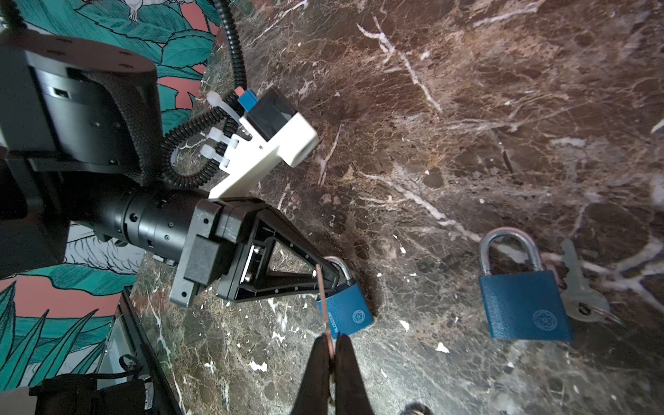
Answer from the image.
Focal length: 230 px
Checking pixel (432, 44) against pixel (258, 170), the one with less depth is pixel (258, 170).
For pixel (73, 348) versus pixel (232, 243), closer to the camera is pixel (232, 243).
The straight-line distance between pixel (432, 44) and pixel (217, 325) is 405 millimetres.
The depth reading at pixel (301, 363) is 230 millimetres.
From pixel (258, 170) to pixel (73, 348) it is 736 millimetres.
